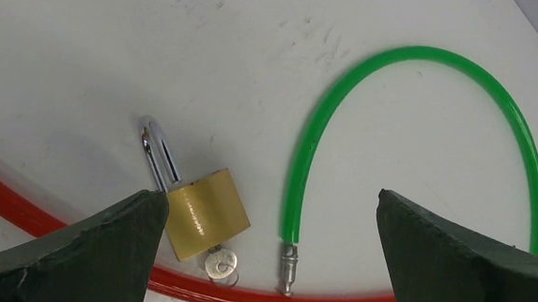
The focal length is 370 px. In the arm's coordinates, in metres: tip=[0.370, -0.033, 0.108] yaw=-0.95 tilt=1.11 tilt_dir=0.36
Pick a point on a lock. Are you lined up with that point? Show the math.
Lock: pixel (207, 214)
Where the gripper would land if lowered vertically: (210, 204)
Offset right in the image ≈ -0.001 m
Offset up in the image ≈ -0.005 m
Image right, in the arm's axes = (cos(yaw), sin(yaw)) = (cos(-0.95), sin(-0.95)) = (0.582, -0.813)
Image up, in the arm's axes = (-sin(yaw), cos(yaw)) = (0.813, 0.582)
Move = offset right · image right + offset up · image up = -0.001 · (0.582, -0.813) + (-0.005) · (0.813, 0.582) = (-0.005, -0.002) m
Goal = tip + move = (0.370, -0.033) + (-0.005, -0.002) = (0.365, -0.035) m
Length of the move = √((-0.005)² + (-0.002)²) = 0.005 m
Lined up (within 0.02 m)? 0.005 < 0.02, so yes
